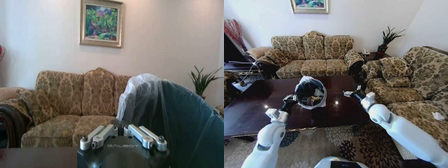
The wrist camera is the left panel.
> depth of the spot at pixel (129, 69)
roughly 2.2m
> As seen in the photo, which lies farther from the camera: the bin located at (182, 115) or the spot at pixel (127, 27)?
the spot at pixel (127, 27)
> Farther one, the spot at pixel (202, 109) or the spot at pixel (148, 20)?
the spot at pixel (148, 20)
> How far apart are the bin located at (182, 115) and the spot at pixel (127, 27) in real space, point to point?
roughly 2.1m
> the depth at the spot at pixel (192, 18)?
roughly 2.3m
